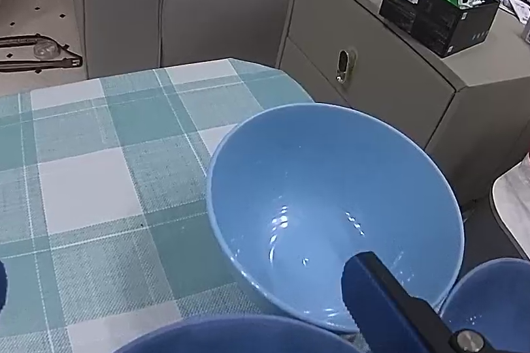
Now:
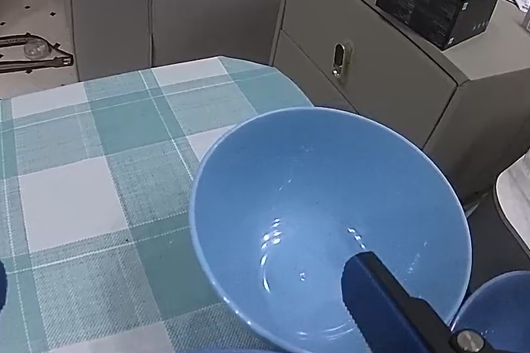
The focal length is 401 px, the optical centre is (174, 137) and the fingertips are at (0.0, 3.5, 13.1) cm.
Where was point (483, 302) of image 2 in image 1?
[475, 285]
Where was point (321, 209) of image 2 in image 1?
[323, 198]
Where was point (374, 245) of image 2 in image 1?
[374, 243]
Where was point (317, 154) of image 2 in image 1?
[322, 148]
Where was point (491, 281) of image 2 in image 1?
[482, 265]
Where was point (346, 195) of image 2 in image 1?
[348, 188]
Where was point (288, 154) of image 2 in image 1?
[294, 148]
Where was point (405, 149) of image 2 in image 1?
[407, 148]
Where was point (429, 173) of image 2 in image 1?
[429, 172]
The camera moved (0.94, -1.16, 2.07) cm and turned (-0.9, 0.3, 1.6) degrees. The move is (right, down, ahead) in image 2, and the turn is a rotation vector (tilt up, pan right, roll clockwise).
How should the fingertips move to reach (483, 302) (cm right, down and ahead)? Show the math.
Same point in image 1: (475, 285)
Lens distortion: too large to triangulate
Depth by eye ≈ 16.3 cm
Right of the camera ≈ 17.6 cm
Down from the camera ≈ 9.4 cm
From the fingertips = (right, down, depth) - fingertips = (17.6, 9.4, 16.3) - (0.0, 3.5, 13.1) = (17.6, 5.9, 3.2) cm
Between the fingers? no
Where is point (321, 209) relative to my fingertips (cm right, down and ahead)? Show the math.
Same point in image 1: (323, 198)
Lens distortion: small
With the camera's turn undone = (323, 198) rotated by (0.9, -0.3, -1.6) degrees = (322, 187)
Parallax in y = 187 - 209 = -22 px
Pixels from centre = 187 - 137 = 50 px
Depth = (focal length * move down - pixels from centre * move ahead) / parallax = (401 * (-1.16) - 50 * 2.07) / (-22) = (-465.16 - 103.5) / (-22) = -568.66 / (-22) = 25.8 cm
Right of the camera ≈ 10.1 cm
Down from the camera ≈ 4.9 cm
From the fingertips = (right, down, depth) - fingertips = (10.1, 4.9, 25.8) - (0.0, 3.5, 13.1) = (10.1, 1.4, 12.7) cm
Between the fingers? no
